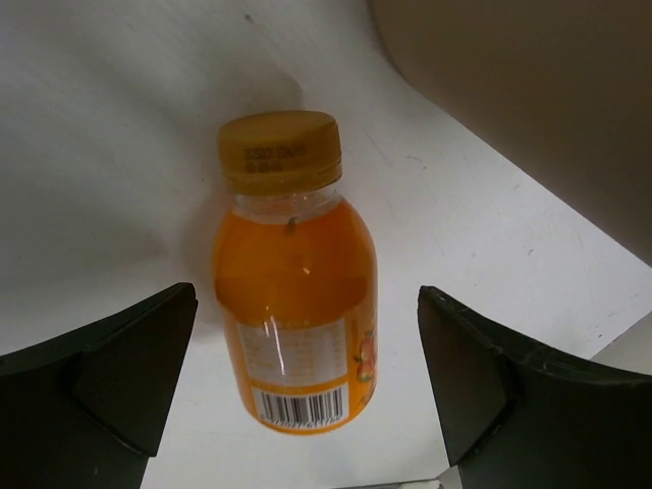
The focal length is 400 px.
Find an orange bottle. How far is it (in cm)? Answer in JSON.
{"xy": [295, 255], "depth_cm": 12.3}
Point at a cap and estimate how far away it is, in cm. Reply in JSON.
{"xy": [275, 153], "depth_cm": 11.2}
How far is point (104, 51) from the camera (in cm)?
11.1
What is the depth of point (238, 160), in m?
0.12
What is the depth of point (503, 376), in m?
0.08
